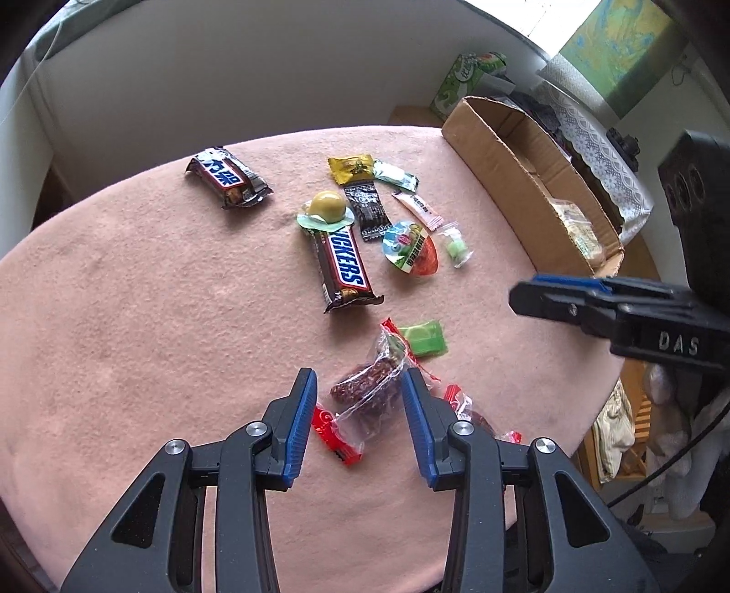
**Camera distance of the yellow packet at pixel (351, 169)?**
223 millimeters

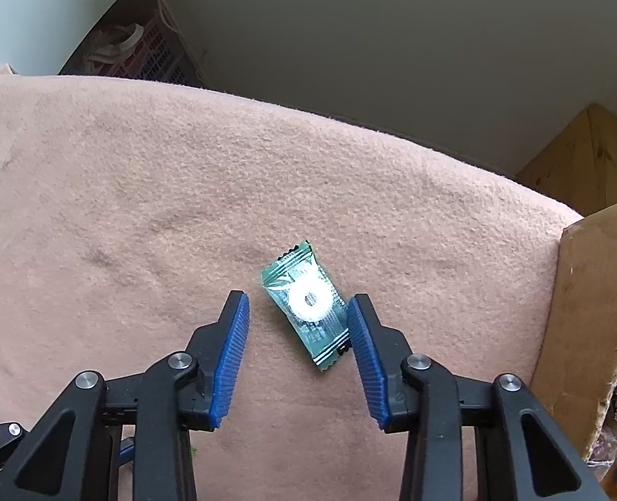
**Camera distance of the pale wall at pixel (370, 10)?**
444 millimeters

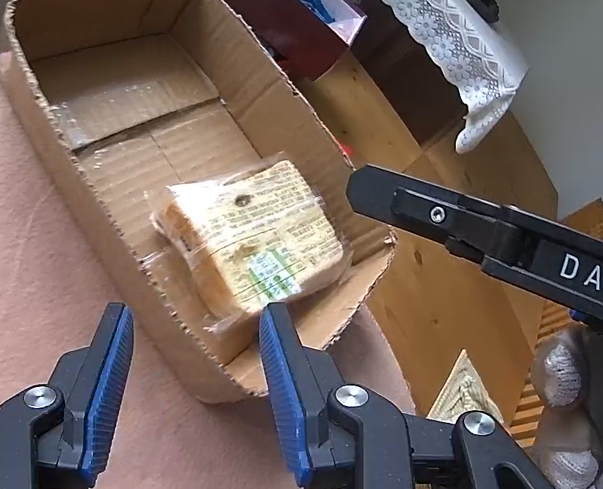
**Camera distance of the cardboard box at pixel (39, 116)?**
179 millimeters

